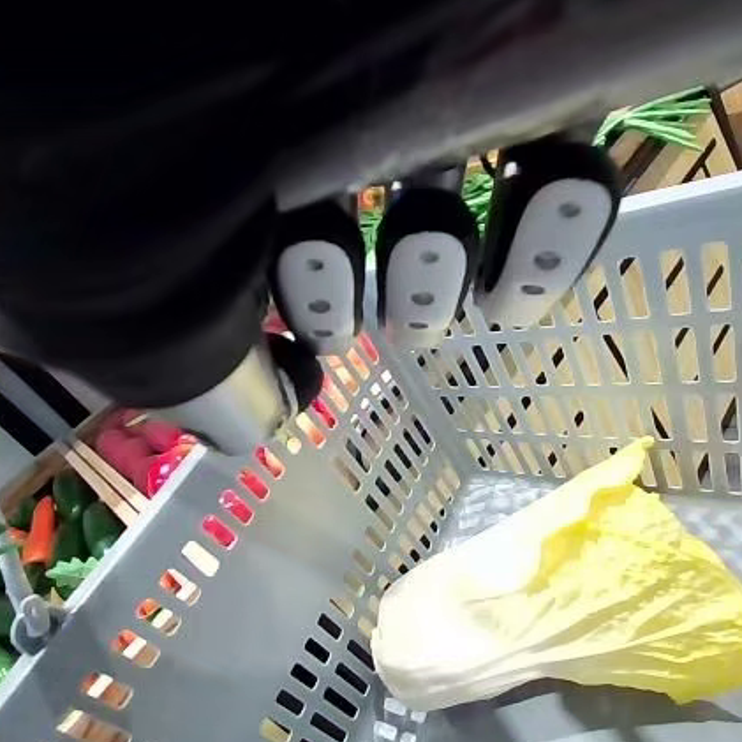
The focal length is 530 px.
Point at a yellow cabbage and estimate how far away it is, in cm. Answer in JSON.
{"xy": [582, 610], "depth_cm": 23.2}
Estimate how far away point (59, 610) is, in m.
0.20
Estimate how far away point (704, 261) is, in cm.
21.7
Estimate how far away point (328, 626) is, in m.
0.29
